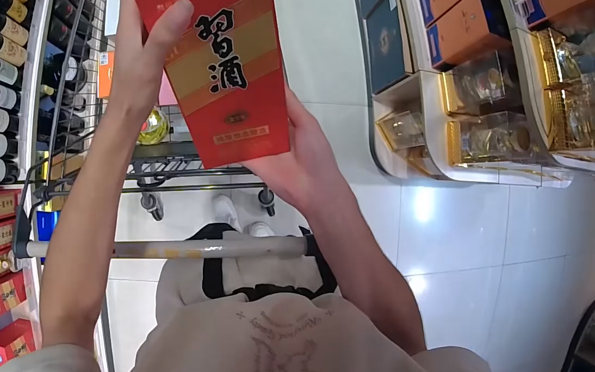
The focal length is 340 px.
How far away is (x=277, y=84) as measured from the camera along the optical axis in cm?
28.9

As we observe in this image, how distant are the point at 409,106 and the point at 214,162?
3.842 ft

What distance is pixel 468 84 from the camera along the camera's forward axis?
0.956 meters

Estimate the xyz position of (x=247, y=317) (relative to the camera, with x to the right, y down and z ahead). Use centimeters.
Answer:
(-4.4, 12.6, 30.1)

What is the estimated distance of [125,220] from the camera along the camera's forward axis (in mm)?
1314

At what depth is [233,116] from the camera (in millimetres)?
308

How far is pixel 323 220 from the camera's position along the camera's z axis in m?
0.343

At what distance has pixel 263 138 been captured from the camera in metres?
0.340

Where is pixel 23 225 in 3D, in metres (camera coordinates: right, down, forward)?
(-0.446, 0.061, 0.413)

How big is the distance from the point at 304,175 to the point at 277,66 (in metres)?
0.115

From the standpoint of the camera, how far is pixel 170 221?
4.311 feet

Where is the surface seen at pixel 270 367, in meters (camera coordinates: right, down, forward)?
(-0.017, 0.163, 0.270)

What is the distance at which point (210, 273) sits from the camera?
47.4cm

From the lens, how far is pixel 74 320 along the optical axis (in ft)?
0.883

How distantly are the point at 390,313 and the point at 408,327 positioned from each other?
3.9 cm

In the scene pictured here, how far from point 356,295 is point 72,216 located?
12.42 inches

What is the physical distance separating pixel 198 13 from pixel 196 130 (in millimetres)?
124
